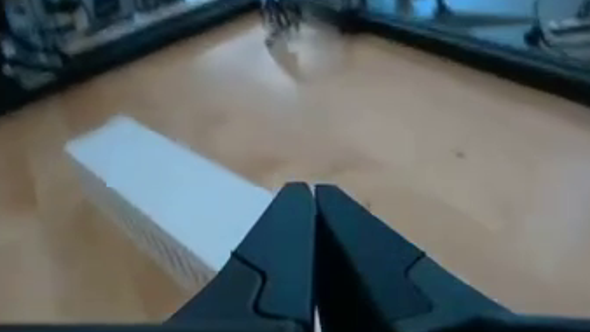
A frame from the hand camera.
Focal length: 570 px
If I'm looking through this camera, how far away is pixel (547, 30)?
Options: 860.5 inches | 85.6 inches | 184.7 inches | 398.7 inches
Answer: 85.6 inches
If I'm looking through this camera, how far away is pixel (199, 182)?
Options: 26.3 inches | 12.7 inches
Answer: 12.7 inches
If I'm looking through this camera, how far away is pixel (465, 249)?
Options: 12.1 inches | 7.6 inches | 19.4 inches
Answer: 12.1 inches
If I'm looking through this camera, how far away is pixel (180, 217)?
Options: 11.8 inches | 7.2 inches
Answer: 11.8 inches
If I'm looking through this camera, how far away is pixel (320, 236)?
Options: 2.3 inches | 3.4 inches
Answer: 3.4 inches
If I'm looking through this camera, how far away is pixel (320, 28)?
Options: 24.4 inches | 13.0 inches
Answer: 24.4 inches
